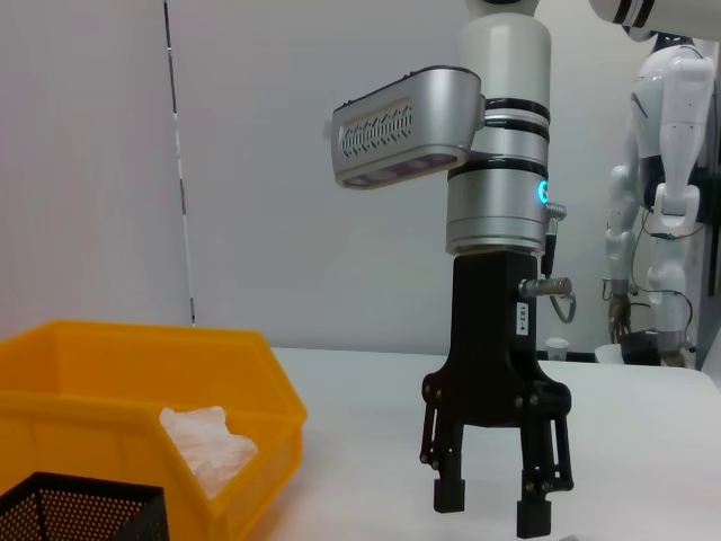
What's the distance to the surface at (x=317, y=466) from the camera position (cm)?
about 55.6 cm

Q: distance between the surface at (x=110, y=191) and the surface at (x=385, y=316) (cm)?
about 34.0 cm

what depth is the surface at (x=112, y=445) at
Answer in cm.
about 39.3 cm

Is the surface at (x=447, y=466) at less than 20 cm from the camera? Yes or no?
no

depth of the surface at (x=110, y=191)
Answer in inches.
about 28.1 in

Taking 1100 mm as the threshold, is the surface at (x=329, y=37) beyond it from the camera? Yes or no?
no

